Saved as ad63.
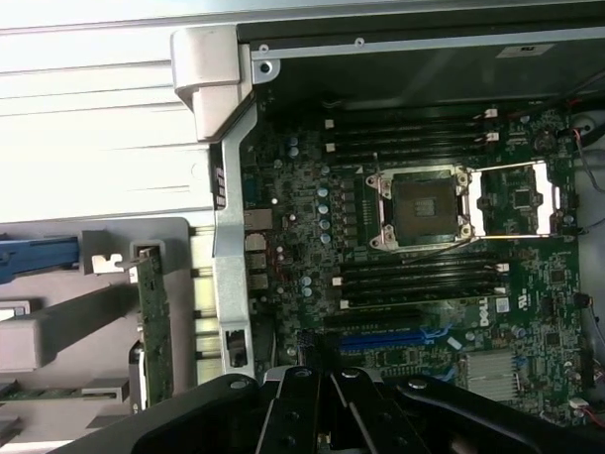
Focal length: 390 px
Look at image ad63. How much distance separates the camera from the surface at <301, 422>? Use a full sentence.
The distance from the camera to the surface at <301, 422> is 8.1 cm.
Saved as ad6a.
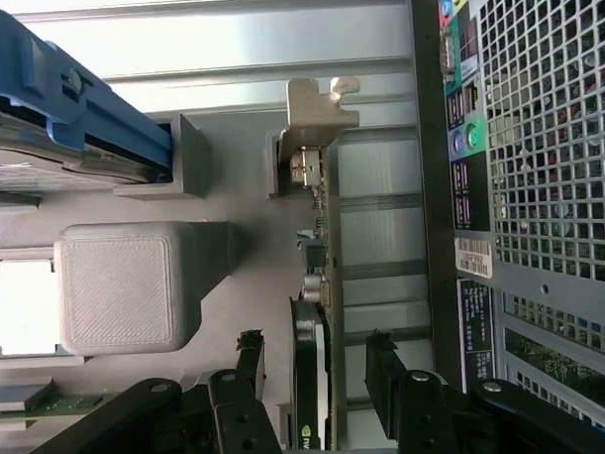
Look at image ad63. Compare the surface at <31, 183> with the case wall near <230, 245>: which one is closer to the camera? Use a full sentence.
The nearer to the camera, of the surface at <31, 183> and the case wall near <230, 245>, is the case wall near <230, 245>.
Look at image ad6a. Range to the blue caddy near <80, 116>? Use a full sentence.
The picture puts the blue caddy near <80, 116> at a depth of 9.9 cm.
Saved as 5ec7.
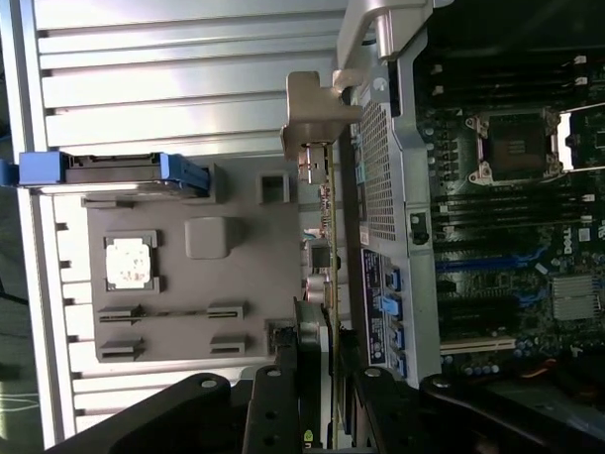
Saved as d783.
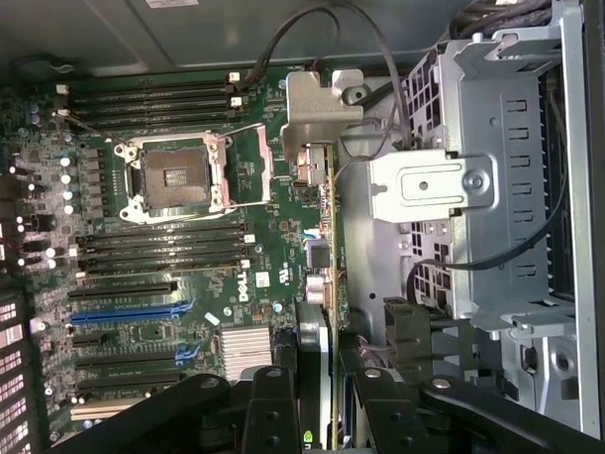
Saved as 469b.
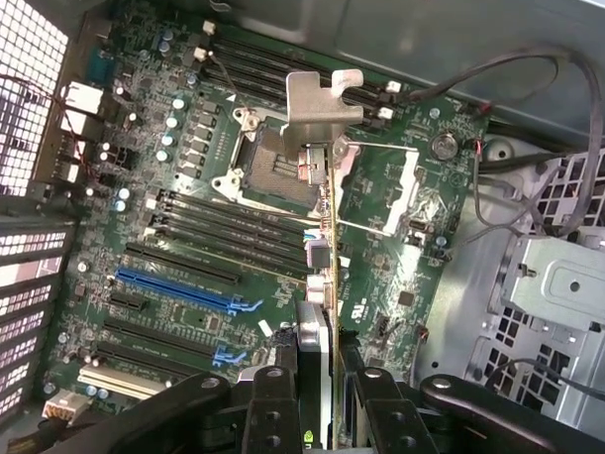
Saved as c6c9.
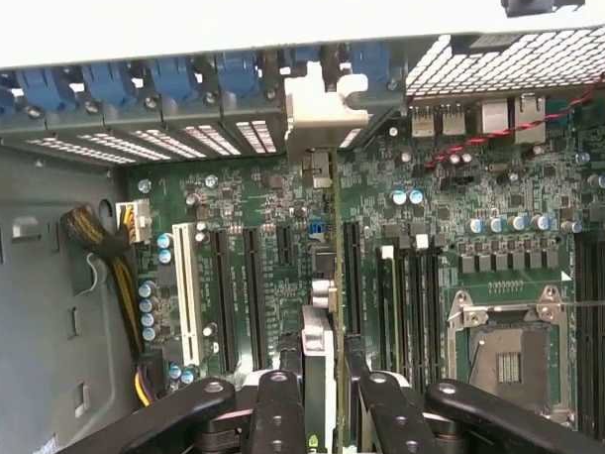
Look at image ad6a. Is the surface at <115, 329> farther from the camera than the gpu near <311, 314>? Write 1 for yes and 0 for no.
0
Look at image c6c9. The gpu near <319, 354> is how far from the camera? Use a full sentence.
Seen from the camera, the gpu near <319, 354> lies at a depth of 13.4 cm.
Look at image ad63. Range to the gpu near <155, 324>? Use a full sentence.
The picture puts the gpu near <155, 324> at a depth of 30.8 cm.
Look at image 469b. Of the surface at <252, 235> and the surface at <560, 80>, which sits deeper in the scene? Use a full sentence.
Of the surface at <252, 235> and the surface at <560, 80>, the one farther from the camera is the surface at <252, 235>.
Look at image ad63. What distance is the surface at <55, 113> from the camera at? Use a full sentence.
The surface at <55, 113> lies at roughly 36.4 cm from the camera.
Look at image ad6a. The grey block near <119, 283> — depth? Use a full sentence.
Judging by eye, the grey block near <119, 283> is 8.0 cm from the camera.
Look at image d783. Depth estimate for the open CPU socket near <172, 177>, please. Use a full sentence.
The camera is separated from the open CPU socket near <172, 177> by 33.6 cm.
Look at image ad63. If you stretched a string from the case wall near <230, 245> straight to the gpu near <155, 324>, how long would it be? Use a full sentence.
The gpu near <155, 324> lies at a distance from the case wall near <230, 245> of about 14.6 cm.
